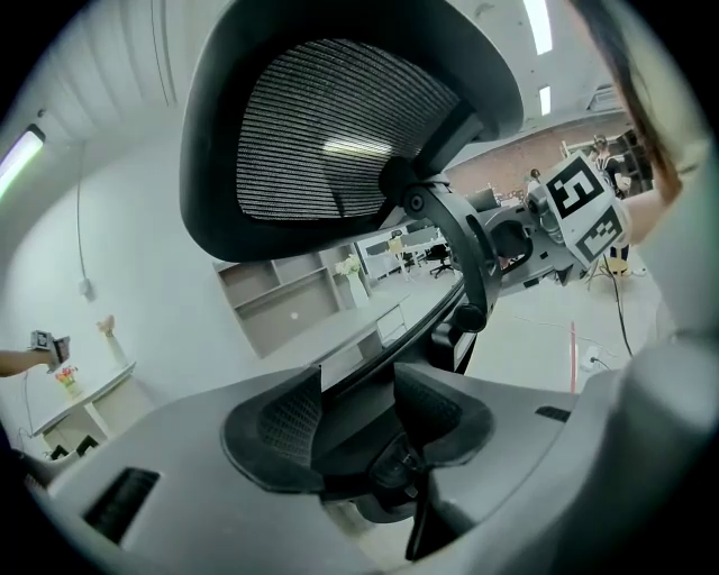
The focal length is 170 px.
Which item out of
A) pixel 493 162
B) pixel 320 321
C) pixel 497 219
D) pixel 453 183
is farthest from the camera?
pixel 453 183

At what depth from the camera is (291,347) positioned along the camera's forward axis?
90.6 cm

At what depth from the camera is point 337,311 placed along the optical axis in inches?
47.68

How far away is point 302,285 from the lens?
1.089m

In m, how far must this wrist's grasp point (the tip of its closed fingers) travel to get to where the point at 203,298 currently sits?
1.039

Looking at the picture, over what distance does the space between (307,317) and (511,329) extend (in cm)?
180.7

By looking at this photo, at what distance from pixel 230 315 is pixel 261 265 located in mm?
332

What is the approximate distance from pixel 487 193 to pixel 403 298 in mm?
2118

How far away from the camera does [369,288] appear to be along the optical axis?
1.303 metres

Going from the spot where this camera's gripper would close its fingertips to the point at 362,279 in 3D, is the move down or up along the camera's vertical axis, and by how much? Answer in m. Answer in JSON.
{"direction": "up", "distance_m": 0.104}

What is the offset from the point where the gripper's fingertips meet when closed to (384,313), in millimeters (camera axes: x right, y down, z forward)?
(137, 109, 847)

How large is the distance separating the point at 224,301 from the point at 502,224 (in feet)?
3.635

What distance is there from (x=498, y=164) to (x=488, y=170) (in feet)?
1.063

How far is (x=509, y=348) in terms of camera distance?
1.109 m

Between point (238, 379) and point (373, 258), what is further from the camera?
point (373, 258)

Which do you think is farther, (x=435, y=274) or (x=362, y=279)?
(x=435, y=274)

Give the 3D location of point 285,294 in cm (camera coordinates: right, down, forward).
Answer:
(-47.0, 5.8, 103.4)

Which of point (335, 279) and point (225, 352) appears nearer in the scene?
point (225, 352)

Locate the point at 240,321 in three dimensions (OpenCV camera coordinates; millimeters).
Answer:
(-671, 205, 838)

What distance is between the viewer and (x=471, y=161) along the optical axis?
3.669 meters

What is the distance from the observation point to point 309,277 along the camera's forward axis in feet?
3.633

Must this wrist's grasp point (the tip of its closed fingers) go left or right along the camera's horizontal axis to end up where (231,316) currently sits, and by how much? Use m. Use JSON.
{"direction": "left", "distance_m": 0.701}

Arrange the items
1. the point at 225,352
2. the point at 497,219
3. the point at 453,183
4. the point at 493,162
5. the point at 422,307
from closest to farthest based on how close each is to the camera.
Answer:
1. the point at 497,219
2. the point at 225,352
3. the point at 422,307
4. the point at 493,162
5. the point at 453,183

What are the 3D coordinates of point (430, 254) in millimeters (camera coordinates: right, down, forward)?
(1459, -642, 3284)

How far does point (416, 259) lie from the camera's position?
3878mm

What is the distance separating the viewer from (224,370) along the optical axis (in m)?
0.760

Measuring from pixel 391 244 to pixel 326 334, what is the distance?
300.8 cm
